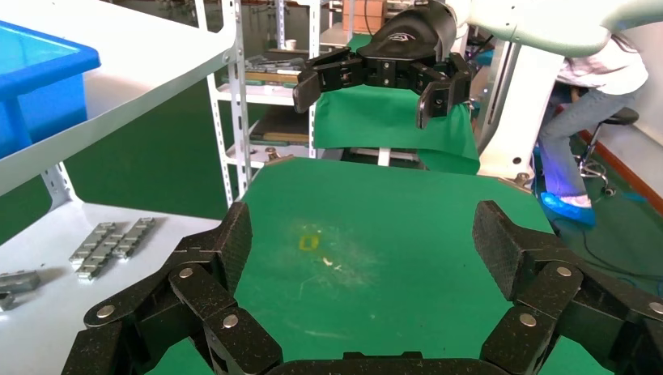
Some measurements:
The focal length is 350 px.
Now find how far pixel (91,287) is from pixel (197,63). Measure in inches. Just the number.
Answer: 16.9
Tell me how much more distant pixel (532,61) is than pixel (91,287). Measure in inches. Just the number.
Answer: 36.2
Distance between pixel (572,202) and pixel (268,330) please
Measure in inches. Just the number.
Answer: 86.6
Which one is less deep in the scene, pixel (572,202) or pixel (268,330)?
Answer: pixel (268,330)
